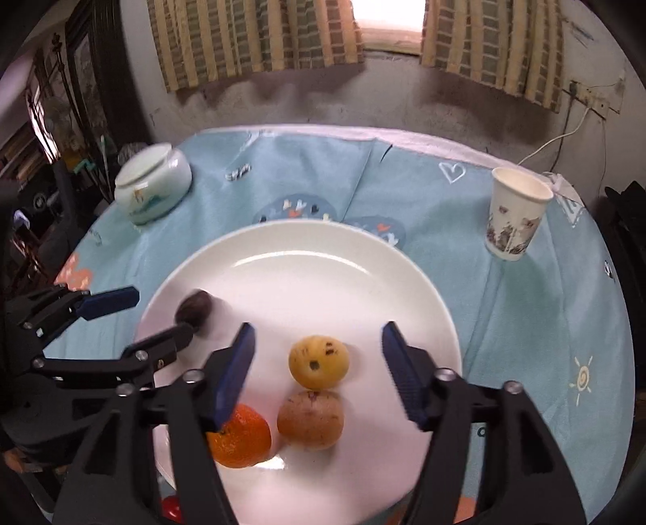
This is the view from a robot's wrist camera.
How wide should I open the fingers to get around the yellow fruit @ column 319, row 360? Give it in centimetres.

Best guess: 3.7 centimetres.

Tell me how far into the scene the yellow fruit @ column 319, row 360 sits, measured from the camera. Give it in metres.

Around 0.141 metres.

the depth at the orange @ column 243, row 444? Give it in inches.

Roughly 4.3 inches.

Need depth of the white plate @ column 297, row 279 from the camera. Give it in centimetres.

21.9 centimetres from the camera.

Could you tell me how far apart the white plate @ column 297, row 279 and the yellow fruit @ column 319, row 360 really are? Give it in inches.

My estimate is 3.6 inches.

